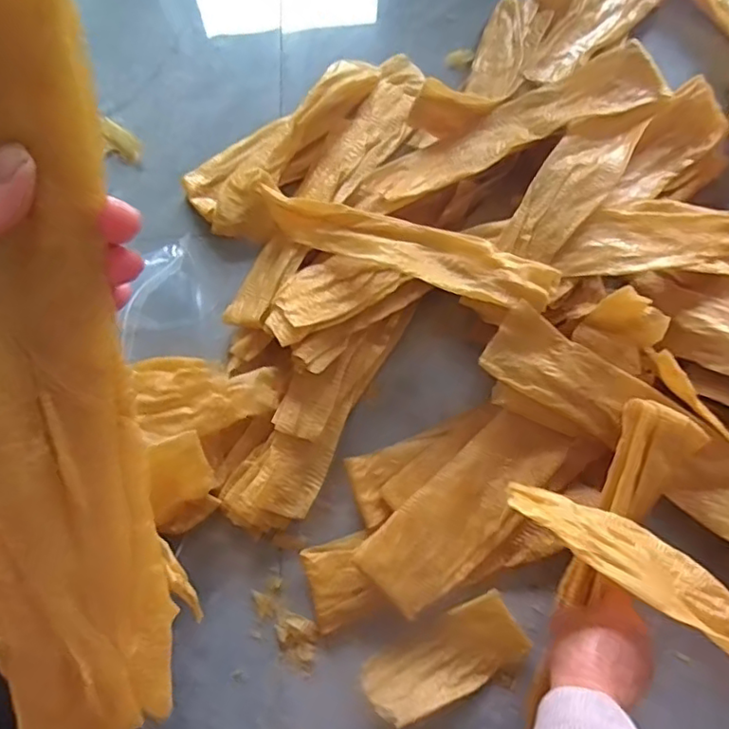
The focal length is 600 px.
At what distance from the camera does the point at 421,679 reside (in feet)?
1.906

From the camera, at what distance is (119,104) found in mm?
831

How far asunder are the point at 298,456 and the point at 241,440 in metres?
0.065

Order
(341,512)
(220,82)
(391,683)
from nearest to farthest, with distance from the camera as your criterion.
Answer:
1. (391,683)
2. (341,512)
3. (220,82)

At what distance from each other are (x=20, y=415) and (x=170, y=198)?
1.957 ft

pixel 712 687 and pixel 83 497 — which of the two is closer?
pixel 83 497

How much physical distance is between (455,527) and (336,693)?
20.0cm

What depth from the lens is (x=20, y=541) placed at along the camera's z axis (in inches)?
9.69

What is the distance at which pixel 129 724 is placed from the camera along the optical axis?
0.304m

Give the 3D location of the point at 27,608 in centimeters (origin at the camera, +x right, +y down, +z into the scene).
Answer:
(-14.5, 10.5, 25.5)

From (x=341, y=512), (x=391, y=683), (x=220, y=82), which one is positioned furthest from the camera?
(x=220, y=82)

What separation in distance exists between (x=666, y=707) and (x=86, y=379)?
62.1 centimetres

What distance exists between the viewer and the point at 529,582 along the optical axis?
610mm

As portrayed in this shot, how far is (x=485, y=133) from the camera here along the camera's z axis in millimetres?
672

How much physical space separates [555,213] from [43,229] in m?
0.525

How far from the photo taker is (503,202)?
72.0cm

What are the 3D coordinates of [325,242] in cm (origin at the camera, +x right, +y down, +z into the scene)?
(-4.3, -13.6, 66.6)

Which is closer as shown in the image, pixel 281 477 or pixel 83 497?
pixel 83 497

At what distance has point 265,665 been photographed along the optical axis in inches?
23.82

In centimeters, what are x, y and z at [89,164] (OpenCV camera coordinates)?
(-9.9, -7.2, 21.4)

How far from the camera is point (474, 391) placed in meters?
0.682
